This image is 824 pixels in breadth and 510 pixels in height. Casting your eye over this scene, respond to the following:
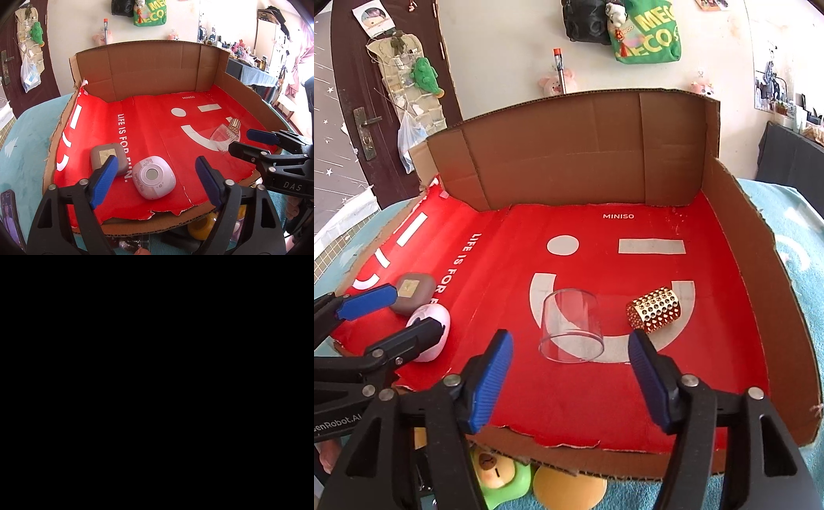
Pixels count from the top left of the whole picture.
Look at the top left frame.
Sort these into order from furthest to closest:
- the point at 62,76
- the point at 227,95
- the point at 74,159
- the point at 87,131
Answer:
the point at 62,76 → the point at 227,95 → the point at 87,131 → the point at 74,159

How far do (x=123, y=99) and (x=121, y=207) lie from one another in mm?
233

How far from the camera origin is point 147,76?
0.261m

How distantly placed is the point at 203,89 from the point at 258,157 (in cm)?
27.5

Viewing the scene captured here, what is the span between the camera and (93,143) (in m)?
0.172

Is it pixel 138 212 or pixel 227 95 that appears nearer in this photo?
pixel 138 212

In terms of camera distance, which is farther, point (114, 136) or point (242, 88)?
point (242, 88)

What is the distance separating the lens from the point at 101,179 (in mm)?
76

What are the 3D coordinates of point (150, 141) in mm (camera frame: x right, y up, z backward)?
(-8, -25, -191)

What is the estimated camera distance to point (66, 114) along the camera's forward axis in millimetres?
144

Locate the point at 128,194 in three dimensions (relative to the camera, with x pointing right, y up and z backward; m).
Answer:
(-0.033, -0.085, -0.128)

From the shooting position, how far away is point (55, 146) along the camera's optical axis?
104 millimetres

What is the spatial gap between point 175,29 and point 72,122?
4.717 feet

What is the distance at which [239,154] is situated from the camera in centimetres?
11.4

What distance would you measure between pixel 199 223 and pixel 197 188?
0.164ft

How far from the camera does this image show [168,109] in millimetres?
258

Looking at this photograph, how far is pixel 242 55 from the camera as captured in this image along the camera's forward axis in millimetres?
932
